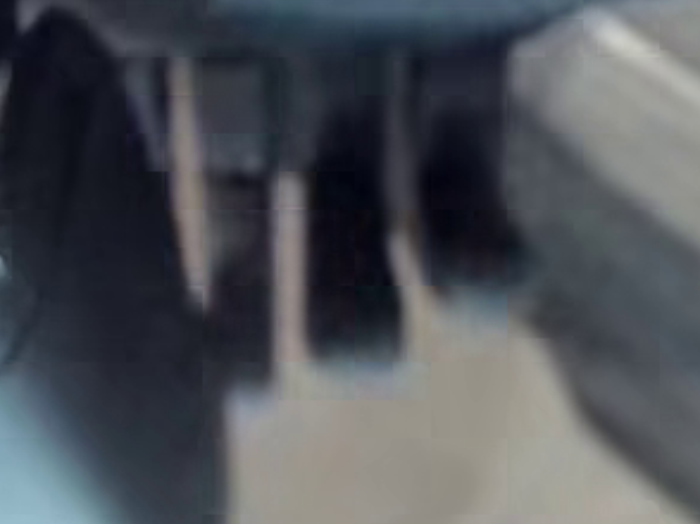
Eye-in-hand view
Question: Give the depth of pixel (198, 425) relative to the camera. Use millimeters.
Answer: Around 80 mm

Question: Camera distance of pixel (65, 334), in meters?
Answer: Around 0.058 m

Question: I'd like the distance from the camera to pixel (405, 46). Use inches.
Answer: Around 2.9 in

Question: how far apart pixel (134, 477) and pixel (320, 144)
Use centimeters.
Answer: Around 5.6 cm

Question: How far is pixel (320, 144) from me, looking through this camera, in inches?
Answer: Around 4.2 in

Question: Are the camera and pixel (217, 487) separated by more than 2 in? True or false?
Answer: True

